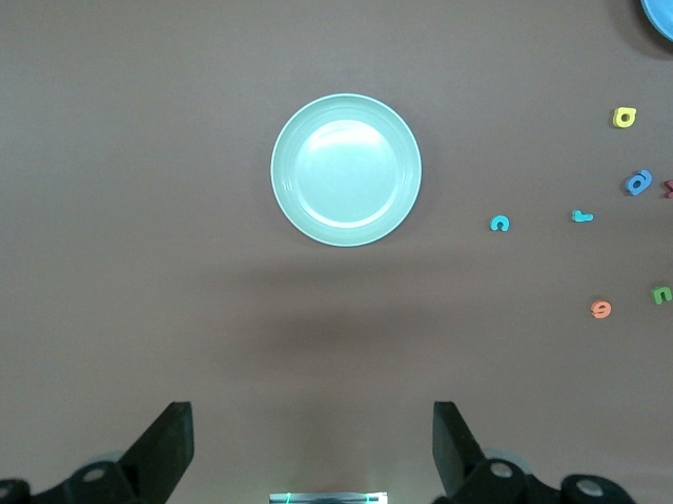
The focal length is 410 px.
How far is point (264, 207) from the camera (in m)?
0.568
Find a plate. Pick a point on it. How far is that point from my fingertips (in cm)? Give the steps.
Where the fingertips would meet: pixel (314, 410), depth: about 16.4 cm
Plate: pixel (347, 156), depth: about 54.8 cm
Ahead = object depth - fingertip depth = 54.8 - 16.4 = 38.4 cm
Right of the fingertips: about 2.1 cm
Down from the fingertips: about -19.6 cm
Straight-line distance = sqrt(ahead^2 + right^2 + down^2) = sqrt(38.4^2 + 2.1^2 + (-19.6)^2) = 43.2 cm
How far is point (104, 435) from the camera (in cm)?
64.3
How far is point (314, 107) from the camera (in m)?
0.523
